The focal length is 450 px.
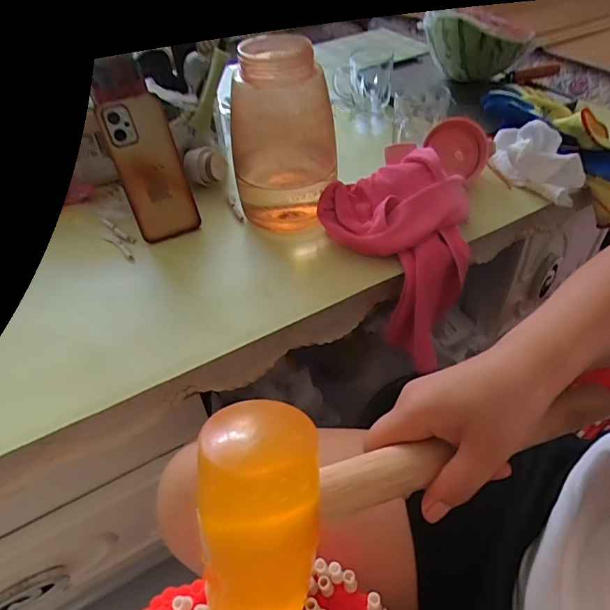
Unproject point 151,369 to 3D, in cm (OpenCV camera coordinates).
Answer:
(-15.1, 6.4, 44.7)

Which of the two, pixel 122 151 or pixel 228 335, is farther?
pixel 122 151

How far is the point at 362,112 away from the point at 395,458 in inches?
27.77

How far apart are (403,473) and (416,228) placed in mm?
311

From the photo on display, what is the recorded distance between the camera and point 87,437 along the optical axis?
0.418 m

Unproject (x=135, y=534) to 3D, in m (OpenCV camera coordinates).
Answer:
(-0.227, 0.307, 0.603)

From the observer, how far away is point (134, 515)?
1.929ft

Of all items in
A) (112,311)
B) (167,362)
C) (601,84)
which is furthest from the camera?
(601,84)

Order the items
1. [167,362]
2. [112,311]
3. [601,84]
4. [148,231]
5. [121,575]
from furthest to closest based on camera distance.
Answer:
[601,84], [121,575], [148,231], [112,311], [167,362]

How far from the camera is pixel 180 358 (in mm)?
452

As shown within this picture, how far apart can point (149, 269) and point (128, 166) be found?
12.6cm

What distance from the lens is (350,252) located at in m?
0.541

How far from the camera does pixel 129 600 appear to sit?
0.849m

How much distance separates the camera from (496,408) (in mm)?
262

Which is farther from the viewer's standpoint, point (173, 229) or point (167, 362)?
point (173, 229)

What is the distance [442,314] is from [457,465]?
329 millimetres

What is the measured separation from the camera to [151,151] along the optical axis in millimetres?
540

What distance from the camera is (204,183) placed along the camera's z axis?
652mm

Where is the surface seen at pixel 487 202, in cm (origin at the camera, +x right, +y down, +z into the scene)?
(23.5, -13.2, 58.1)

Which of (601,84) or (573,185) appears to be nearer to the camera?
(573,185)

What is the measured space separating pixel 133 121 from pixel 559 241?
645 millimetres

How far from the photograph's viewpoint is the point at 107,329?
1.650 ft

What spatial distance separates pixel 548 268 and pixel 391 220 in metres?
0.413
